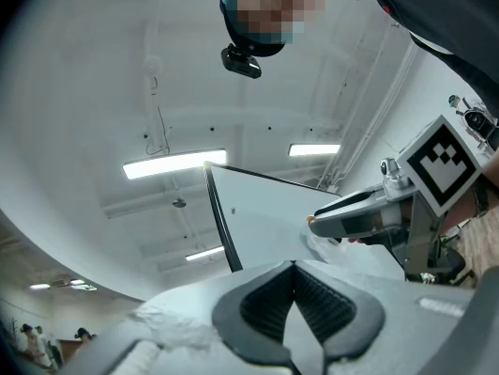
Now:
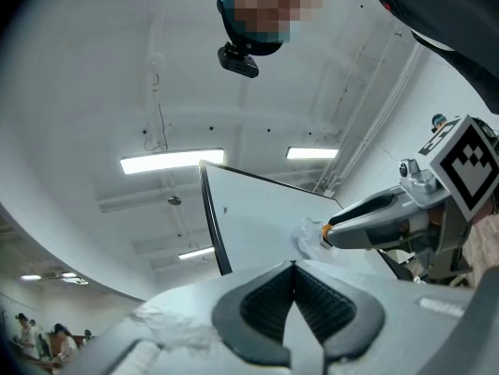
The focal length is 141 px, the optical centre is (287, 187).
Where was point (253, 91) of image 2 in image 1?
[253, 90]
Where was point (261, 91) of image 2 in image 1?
[261, 90]
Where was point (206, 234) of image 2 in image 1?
[213, 234]
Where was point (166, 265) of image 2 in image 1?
[173, 267]
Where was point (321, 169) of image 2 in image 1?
[324, 165]
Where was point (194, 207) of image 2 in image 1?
[199, 208]
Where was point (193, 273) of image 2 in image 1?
[201, 273]
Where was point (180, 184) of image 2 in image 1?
[184, 186]
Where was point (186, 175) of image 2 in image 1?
[189, 177]
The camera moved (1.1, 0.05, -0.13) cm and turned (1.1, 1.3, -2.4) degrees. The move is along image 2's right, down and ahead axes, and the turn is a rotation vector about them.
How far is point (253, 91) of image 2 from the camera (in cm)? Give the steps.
In image 1: (253, 90)
Lens distortion: too large to triangulate
Depth by eye ≈ 209.3 cm
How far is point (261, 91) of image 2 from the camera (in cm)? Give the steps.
In image 1: (261, 90)
Lens distortion: too large to triangulate
Depth by eye ≈ 215.2 cm
